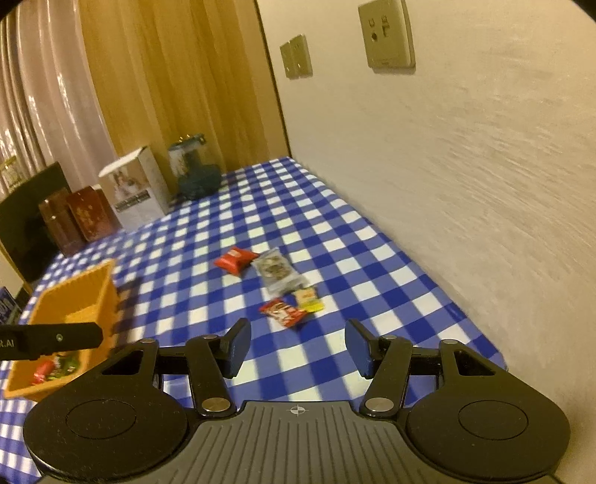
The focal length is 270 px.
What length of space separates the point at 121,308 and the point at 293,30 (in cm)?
62.6

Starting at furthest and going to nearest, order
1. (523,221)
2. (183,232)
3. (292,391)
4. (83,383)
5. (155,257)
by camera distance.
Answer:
(183,232) > (155,257) > (292,391) > (523,221) > (83,383)

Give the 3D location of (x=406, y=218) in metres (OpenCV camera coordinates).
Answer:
(0.146, -0.052, 0.350)

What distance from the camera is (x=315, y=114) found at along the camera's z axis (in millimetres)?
519

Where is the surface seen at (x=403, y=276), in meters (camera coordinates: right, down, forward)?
(0.136, 0.024, 0.340)

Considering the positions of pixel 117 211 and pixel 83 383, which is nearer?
pixel 83 383

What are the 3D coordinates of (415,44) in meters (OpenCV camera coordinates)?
(0.115, -0.205, 0.192)

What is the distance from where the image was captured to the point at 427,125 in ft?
0.777

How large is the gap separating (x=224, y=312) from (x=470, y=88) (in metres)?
0.375

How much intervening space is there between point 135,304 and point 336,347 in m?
0.340

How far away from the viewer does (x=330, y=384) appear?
0.249m

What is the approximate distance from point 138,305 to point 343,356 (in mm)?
344

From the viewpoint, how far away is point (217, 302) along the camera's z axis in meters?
0.377

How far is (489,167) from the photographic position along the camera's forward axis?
0.182 meters

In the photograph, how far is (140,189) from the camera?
615mm

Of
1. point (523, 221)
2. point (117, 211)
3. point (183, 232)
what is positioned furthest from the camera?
point (117, 211)

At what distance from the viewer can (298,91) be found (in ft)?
1.837

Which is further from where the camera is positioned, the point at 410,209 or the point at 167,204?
the point at 167,204

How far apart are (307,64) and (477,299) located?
483 mm

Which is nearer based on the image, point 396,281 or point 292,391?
point 292,391

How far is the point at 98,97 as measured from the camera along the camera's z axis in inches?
21.34

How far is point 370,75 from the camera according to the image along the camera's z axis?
28.8 cm

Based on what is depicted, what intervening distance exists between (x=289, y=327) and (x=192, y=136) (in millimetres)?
589
